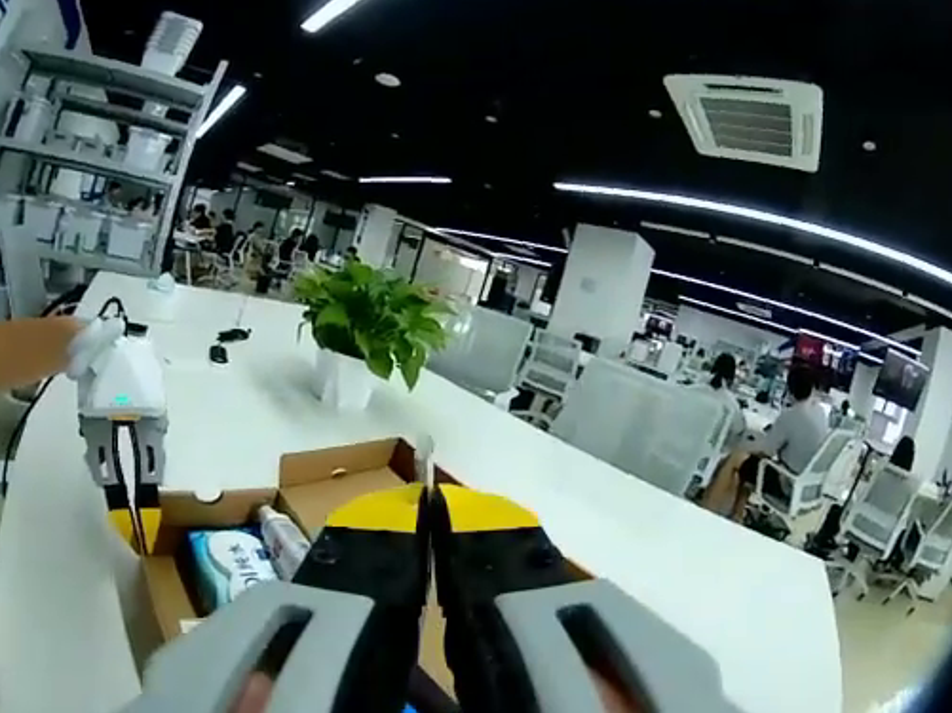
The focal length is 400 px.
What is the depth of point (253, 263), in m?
5.09
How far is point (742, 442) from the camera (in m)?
1.87
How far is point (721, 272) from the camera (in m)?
4.25
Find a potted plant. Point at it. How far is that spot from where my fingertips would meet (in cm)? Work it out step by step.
Where the fingertips would meet: pixel (451, 468), depth ~ 12.8 cm
Potted plant: pixel (375, 326), depth ~ 82.0 cm
Ahead = object depth - fingertip depth = 82.0 - 12.8 = 69.2 cm
Right of the fingertips ~ -10.0 cm
Down from the fingertips ~ -1.3 cm
Straight-line distance = sqrt(ahead**2 + right**2 + down**2) = sqrt(69.2**2 + (-10.0)**2 + (-1.3)**2) = 69.9 cm
